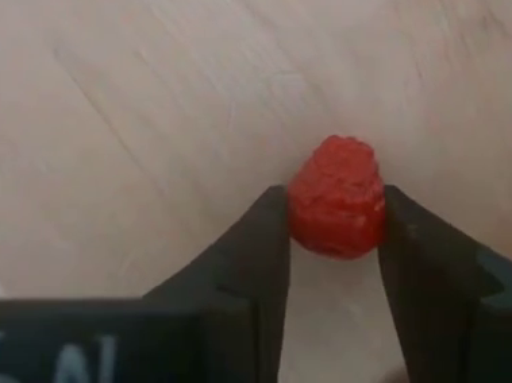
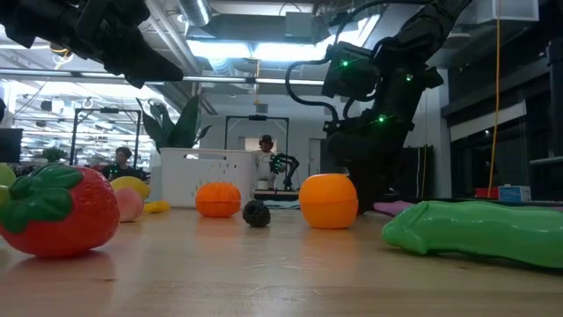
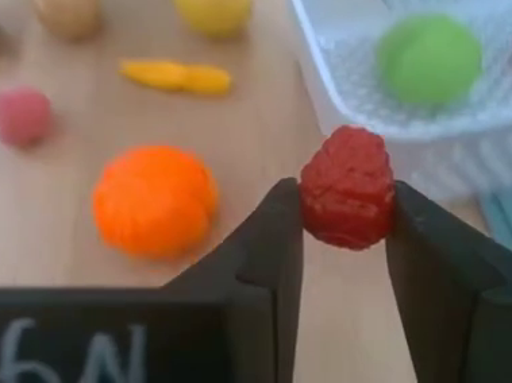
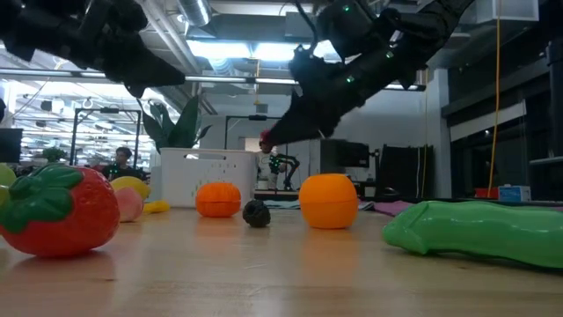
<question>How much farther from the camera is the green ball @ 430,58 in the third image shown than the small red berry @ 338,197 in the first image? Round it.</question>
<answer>0.13 metres.</answer>
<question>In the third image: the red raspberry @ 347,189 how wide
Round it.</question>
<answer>0.02 metres.</answer>
